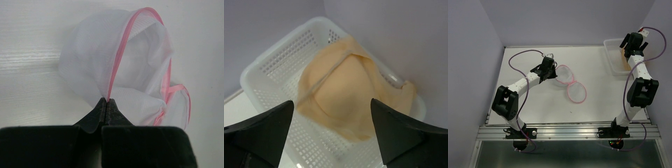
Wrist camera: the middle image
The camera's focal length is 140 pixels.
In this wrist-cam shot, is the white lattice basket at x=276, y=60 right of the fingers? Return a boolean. false
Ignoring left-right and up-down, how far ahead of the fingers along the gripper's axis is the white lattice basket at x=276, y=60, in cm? Along the gripper's pointing direction, the white lattice basket at x=276, y=60 lies ahead of the fingertips by 18.5 centimetres.
